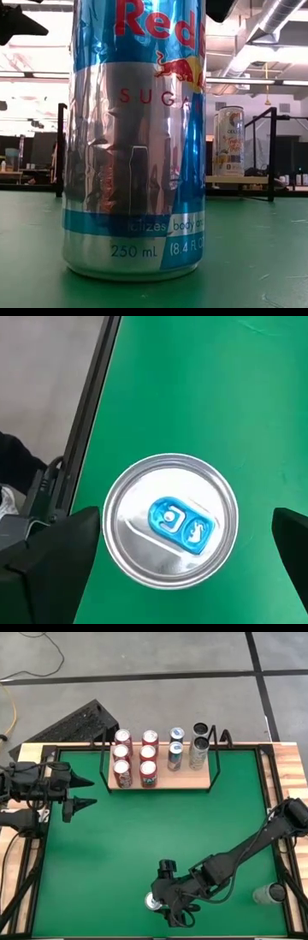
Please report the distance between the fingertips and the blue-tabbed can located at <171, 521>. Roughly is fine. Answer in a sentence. The separation between the fingertips and the blue-tabbed can located at <171, 521> measures 0.01 meters.
